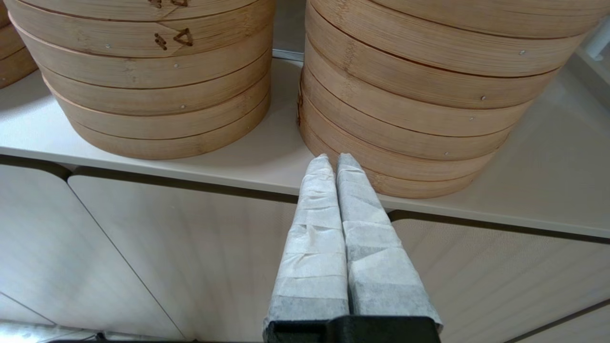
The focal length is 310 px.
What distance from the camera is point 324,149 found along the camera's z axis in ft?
1.094

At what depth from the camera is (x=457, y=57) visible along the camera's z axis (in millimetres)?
210

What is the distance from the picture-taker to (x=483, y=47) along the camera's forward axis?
0.202 meters

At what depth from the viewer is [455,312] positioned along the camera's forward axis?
53.0 cm

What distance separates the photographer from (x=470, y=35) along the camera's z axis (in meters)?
0.198

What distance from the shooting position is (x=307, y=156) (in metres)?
0.355

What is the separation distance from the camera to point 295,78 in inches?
17.51
